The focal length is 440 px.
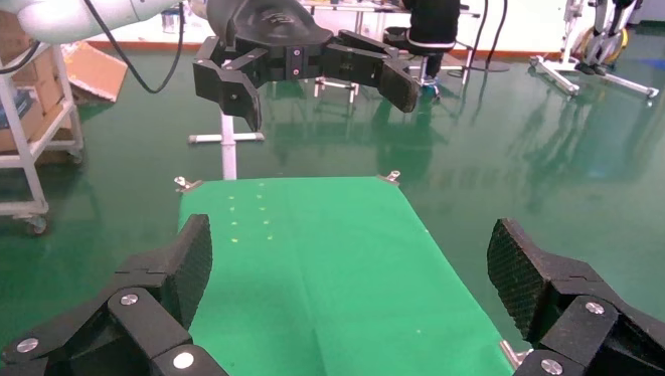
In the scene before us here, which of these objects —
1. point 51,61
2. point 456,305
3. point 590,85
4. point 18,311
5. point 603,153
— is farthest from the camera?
point 590,85

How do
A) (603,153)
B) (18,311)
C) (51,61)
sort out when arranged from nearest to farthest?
(18,311), (51,61), (603,153)

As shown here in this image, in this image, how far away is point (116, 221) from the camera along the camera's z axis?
244.0cm

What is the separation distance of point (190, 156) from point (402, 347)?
2.641 metres

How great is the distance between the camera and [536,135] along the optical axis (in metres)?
3.813

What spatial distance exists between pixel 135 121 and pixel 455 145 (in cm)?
265.2

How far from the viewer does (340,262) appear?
3.226 feet

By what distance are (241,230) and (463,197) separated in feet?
7.054

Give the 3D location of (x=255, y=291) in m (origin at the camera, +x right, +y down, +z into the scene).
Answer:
(-0.162, 0.216, 0.905)

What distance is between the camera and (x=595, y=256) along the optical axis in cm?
244.4

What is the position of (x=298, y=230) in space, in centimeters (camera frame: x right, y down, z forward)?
(-8.6, 10.7, 109.1)

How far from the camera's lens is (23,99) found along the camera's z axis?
227.1 cm

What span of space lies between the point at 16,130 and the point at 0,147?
0.207 metres

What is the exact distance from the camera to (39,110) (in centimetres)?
246.8

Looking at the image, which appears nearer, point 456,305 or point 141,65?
point 456,305

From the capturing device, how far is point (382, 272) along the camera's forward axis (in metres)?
0.957

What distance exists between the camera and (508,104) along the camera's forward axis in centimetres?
443.3

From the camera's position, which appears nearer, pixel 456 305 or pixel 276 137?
pixel 456 305

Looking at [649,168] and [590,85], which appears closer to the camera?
[649,168]

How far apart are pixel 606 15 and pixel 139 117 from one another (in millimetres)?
4584

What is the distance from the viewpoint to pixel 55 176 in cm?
285.4

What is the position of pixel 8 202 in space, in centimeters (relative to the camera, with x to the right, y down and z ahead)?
(-186.7, 8.5, 247.4)

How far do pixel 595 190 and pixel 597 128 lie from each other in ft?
3.955
